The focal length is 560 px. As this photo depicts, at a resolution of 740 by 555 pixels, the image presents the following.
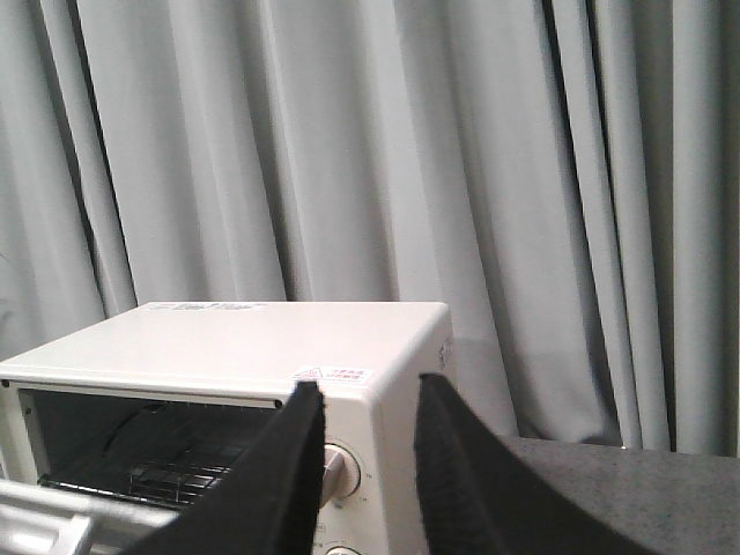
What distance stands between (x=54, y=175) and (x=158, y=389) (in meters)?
0.626

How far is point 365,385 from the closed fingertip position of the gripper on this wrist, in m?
0.243

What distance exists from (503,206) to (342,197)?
0.661ft

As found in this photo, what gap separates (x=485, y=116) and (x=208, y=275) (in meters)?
0.466

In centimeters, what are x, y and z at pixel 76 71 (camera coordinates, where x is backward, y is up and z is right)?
(-83.1, 28.3, -43.3)

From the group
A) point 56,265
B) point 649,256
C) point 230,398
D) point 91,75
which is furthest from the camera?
point 56,265

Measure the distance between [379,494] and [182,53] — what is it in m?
0.653

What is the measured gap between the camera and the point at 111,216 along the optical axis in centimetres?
86.4

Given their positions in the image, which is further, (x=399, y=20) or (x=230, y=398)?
(x=399, y=20)

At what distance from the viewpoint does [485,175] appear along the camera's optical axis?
0.677m

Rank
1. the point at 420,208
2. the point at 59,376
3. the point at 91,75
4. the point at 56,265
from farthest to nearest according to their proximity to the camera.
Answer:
the point at 56,265 > the point at 91,75 > the point at 420,208 > the point at 59,376

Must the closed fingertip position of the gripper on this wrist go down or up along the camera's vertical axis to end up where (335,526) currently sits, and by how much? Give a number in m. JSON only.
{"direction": "down", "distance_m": 0.137}

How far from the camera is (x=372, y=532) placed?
35.9 cm

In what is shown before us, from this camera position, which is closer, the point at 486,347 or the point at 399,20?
the point at 399,20

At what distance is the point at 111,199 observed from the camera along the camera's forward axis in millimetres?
864

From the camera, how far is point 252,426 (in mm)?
606

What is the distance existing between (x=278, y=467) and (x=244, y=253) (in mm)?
708

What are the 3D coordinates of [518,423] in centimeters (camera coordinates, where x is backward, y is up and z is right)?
(-71.1, -19.8, 18.0)

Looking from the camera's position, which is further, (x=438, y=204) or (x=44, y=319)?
(x=44, y=319)

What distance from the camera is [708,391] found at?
0.609 metres

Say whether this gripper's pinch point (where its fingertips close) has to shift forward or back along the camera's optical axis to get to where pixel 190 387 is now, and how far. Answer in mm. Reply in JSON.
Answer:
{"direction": "forward", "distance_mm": 281}

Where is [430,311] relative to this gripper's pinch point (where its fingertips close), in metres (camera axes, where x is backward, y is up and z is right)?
(-0.377, -0.009, 0.048)

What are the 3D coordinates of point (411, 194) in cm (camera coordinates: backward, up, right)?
(-67.0, 8.4, 4.3)

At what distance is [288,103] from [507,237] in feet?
1.020

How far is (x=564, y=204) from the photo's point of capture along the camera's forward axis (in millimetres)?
635

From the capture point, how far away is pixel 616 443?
2.152 feet

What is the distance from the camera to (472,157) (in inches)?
26.70
